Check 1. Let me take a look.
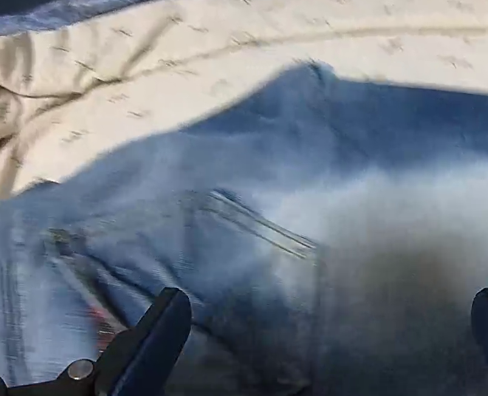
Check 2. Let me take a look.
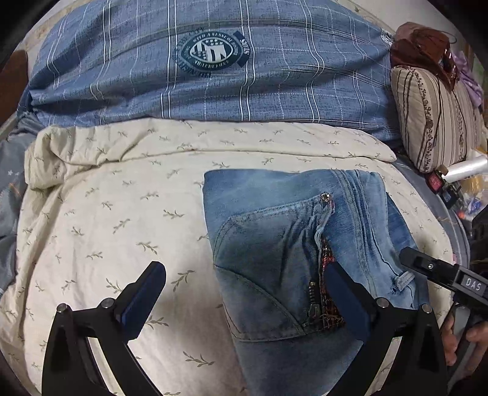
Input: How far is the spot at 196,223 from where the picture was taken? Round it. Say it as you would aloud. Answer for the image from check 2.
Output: Eight inches.
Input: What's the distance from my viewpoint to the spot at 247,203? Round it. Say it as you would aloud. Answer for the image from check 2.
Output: Seven inches.
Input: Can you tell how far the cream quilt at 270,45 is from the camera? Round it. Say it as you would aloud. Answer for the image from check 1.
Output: Twelve inches.
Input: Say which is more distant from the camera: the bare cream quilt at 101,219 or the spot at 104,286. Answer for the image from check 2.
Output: The bare cream quilt at 101,219.
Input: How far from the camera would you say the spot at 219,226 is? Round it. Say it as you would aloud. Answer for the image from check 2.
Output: Six inches.
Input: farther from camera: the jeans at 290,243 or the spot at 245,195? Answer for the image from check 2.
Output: The spot at 245,195.
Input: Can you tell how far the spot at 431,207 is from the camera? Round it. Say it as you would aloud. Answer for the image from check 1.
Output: Seven inches.
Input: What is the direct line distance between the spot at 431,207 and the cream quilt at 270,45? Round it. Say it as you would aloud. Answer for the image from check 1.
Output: Eight inches.
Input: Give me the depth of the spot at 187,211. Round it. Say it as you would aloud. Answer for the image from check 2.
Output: Eight inches.
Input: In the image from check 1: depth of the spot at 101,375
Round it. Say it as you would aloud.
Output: Three inches.
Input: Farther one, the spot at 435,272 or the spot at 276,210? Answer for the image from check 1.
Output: The spot at 276,210.
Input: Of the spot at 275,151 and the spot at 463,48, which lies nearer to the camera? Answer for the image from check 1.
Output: The spot at 275,151.
